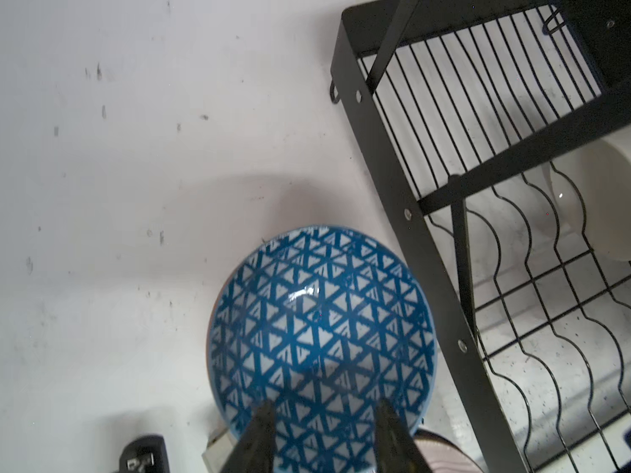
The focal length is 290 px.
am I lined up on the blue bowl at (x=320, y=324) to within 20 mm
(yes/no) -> No.
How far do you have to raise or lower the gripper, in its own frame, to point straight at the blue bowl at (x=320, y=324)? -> 30 mm down.
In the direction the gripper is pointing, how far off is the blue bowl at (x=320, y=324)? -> Around 75 mm.
